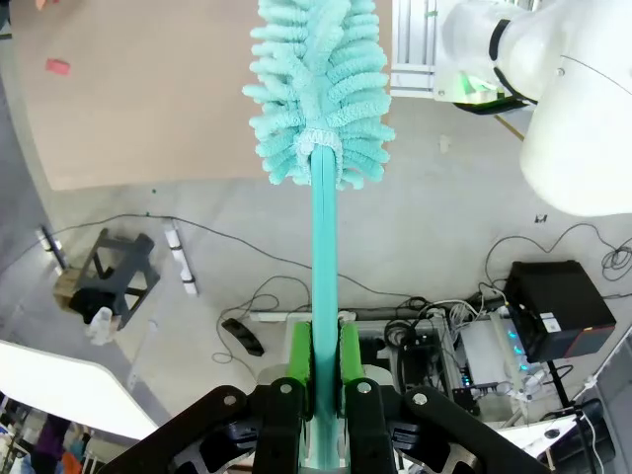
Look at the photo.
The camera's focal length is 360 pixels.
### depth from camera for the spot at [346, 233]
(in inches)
I'd say 63.4in.

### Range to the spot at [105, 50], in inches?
The depth is 15.5in.

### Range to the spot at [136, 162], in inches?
The spot at [136, 162] sits about 19.8in away.

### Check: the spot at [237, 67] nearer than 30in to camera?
Yes

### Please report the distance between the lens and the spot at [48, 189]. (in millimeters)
I'd estimate 1520mm.

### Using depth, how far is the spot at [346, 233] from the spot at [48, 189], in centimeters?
It's about 160.0cm.

